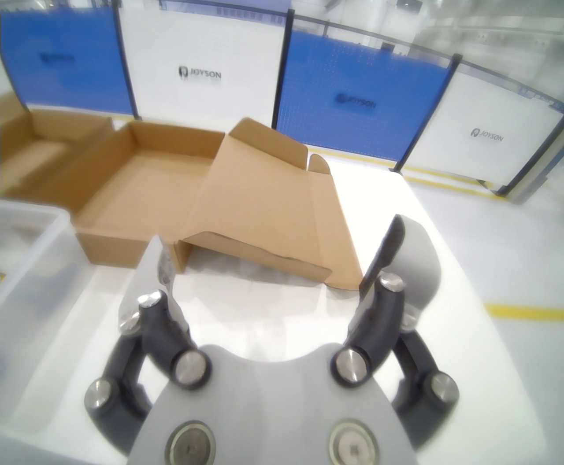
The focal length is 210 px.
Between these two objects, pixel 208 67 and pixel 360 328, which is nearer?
pixel 360 328

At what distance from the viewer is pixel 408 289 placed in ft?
0.27

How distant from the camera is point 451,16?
5.130ft

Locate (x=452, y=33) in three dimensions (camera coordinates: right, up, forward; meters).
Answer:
(1.522, 1.661, 1.644)

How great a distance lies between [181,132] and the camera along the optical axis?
1.543ft

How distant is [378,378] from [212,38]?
2.46 metres

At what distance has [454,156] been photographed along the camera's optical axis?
7.895ft

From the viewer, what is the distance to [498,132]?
2.16 m

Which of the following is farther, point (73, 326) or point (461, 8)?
point (461, 8)

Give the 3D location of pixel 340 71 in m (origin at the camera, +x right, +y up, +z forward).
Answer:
(0.572, 1.393, 1.867)

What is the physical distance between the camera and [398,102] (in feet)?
6.66

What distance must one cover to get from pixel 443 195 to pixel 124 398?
9.833ft

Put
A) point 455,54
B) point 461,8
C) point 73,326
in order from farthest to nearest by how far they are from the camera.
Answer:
point 455,54 > point 461,8 > point 73,326

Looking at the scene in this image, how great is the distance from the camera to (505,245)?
1.87m

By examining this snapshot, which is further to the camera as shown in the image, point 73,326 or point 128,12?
point 128,12

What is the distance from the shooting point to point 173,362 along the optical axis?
6.1 centimetres

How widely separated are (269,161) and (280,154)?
1.85 inches

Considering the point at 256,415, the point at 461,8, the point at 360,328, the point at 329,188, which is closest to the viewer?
the point at 256,415

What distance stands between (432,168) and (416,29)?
1.51 m

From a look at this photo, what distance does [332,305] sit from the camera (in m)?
0.29

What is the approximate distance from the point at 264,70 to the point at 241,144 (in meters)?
1.92

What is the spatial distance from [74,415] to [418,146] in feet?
9.92

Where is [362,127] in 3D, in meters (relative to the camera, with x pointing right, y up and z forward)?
(0.906, 1.037, 2.210)
